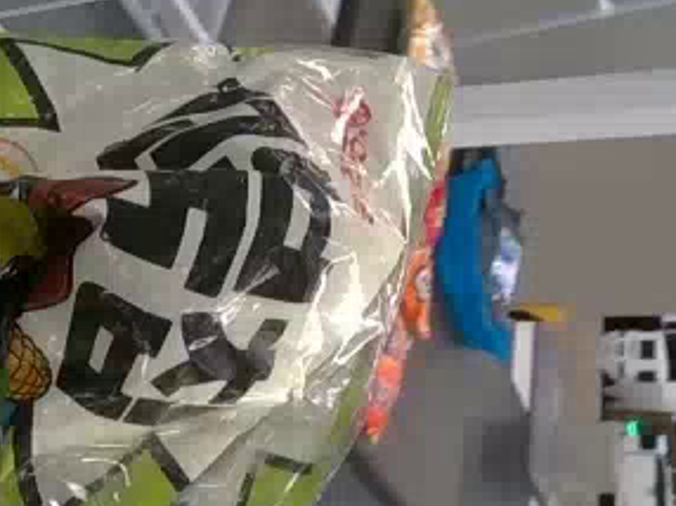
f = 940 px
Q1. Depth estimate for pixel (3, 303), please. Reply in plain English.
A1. 0.17 meters or so.

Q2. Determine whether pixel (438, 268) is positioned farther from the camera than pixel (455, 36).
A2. No.

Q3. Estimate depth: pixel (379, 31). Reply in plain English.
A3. Depth: 1.33 meters.

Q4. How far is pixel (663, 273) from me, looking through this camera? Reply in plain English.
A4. Maybe 2.12 meters.

